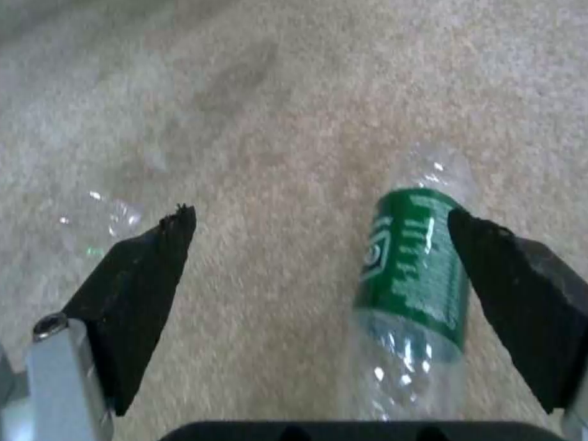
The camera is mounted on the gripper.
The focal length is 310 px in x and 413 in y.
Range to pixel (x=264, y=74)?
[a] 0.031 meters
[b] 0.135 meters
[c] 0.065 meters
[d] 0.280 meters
[d]
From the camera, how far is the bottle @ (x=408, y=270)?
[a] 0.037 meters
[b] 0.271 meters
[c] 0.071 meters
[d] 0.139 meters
[d]
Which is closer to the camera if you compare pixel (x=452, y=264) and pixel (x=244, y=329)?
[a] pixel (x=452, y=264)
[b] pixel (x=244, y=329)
[a]
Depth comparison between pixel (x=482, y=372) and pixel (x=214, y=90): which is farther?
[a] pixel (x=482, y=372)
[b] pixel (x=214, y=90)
[b]
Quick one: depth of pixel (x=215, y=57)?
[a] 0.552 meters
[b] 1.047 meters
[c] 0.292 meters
[c]
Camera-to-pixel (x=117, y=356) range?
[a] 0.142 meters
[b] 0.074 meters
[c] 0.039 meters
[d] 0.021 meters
[b]
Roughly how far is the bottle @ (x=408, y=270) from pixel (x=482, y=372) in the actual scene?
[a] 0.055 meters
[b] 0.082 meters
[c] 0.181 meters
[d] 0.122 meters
[b]
